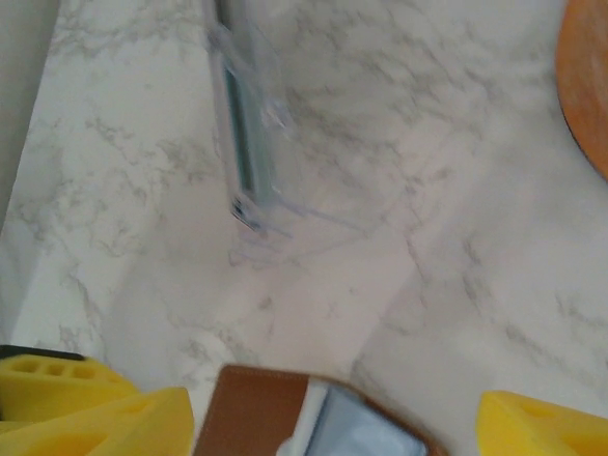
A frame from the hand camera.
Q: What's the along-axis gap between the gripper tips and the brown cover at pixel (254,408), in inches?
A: 4.2
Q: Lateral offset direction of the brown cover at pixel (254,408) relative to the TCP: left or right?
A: left
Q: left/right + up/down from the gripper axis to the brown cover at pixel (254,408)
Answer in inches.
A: 1.8 left, 4.3 down
